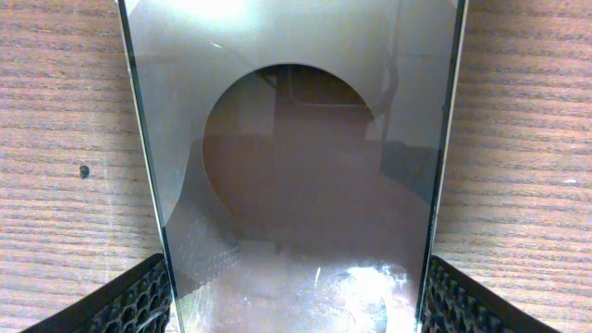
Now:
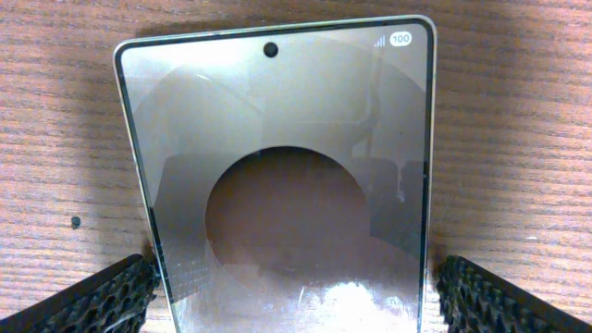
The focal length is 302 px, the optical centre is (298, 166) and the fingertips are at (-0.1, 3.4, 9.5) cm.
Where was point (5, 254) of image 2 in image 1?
[17, 206]
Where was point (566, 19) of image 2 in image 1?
out of view
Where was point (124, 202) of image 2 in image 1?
[132, 148]
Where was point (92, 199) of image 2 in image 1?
[100, 146]
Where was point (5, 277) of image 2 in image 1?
[19, 230]
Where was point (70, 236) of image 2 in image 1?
[80, 186]
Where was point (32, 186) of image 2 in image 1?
[38, 133]
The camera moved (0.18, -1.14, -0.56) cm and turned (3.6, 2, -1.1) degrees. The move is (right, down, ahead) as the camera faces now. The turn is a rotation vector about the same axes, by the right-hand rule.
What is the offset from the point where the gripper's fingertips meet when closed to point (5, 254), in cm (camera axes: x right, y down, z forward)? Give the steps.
In image 1: (17, 206)
Lens distortion: small
With the camera's turn undone = (17, 206) rotated by (-3.6, -2, 1.1) degrees = (-7, 221)
Shift in y = 221 - 254 = -33 px
Pixels from centre = 221 - 166 = 55 px
Depth = (focal length * move down - pixels from centre * move ahead) / shift = (302 * (-1.14) - 55 * (-0.56)) / (-33) = (-344.28 - (-30.8)) / (-33) = -313.48 / (-33) = 9.5 cm
Right of the camera = (x - centre x) * depth / focal length = (5 - 298) * 9.5 / 302 = -9.2 cm
Down from the camera = (y - centre y) * depth / focal length = (254 - 166) * 9.5 / 302 = 2.8 cm
Offset = (right, down, depth) - fingertips = (-9.2, 2.8, 9.5) - (-0.1, 3.4, 9.5) = (-9.1, -0.6, 0.0) cm
Between the fingers? no
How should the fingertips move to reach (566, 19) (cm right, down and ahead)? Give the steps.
In image 1: out of view, so can't triangulate
Depth: about 7.8 cm
Right of the camera = (x - centre x) * depth / focal length = (566 - 298) * 7.8 / 302 = 6.9 cm
Down from the camera = (y - centre y) * depth / focal length = (19 - 166) * 7.8 / 302 = -3.8 cm
Offset = (right, down, depth) - fingertips = (6.9, -3.8, 7.8) - (-0.1, 3.4, 9.5) = (7.0, -7.2, -1.7) cm
Between the fingers? no
